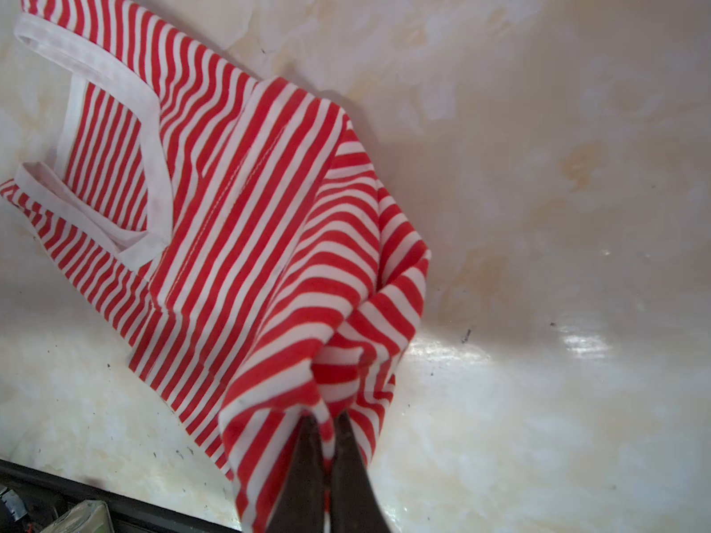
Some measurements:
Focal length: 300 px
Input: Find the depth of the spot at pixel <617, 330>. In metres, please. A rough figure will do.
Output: 0.12 m.
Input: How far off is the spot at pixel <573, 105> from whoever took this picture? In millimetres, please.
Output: 111 mm.
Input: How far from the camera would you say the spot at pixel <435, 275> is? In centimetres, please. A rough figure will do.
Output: 14 cm.
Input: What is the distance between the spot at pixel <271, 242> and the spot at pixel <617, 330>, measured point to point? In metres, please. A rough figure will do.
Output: 0.15 m.
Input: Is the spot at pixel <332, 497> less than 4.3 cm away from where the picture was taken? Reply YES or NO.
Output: NO.
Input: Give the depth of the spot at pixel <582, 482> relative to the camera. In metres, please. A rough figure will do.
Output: 0.14 m.
